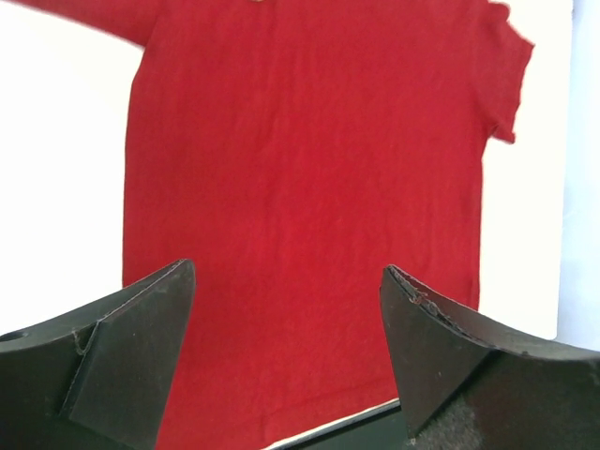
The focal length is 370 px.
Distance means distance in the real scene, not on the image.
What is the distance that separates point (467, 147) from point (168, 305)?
520 millimetres

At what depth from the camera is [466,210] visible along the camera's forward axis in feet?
1.763

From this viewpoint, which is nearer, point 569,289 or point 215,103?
point 215,103

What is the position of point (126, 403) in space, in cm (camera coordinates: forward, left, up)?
(9.3, 4.4, -4.4)

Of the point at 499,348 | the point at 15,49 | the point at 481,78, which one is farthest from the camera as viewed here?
the point at 481,78

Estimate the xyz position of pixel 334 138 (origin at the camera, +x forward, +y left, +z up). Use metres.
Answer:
(0.397, -0.039, 0.098)

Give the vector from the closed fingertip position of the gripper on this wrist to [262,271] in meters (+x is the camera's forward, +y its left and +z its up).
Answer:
(0.207, 0.030, -0.023)

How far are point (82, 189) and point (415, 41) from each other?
416 millimetres

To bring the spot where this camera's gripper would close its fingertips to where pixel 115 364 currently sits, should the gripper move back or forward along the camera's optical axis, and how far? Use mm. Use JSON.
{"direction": "back", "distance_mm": 62}

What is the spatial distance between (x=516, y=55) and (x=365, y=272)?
0.464 m

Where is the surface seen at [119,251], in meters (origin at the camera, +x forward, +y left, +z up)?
(0.286, 0.139, -0.017)

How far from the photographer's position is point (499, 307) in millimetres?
606

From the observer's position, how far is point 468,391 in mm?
70

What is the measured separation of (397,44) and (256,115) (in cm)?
22.0

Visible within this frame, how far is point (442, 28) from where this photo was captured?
1.598 feet

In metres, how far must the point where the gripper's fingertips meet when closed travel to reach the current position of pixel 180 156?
0.200

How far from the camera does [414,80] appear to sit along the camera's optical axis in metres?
0.462

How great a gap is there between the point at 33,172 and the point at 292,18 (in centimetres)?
26.8

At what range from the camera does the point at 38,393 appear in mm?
62

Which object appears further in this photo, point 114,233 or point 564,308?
point 564,308

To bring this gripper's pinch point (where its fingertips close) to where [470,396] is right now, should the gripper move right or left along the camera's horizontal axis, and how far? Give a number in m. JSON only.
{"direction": "right", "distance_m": 0.038}

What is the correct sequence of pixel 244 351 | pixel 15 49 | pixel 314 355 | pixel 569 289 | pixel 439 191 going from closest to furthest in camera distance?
pixel 15 49, pixel 244 351, pixel 314 355, pixel 439 191, pixel 569 289

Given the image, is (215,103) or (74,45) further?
(215,103)

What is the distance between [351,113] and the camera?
0.408 metres

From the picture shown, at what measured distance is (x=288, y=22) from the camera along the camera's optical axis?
1.177ft

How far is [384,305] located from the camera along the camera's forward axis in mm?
141

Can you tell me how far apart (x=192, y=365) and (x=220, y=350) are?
0.090 feet
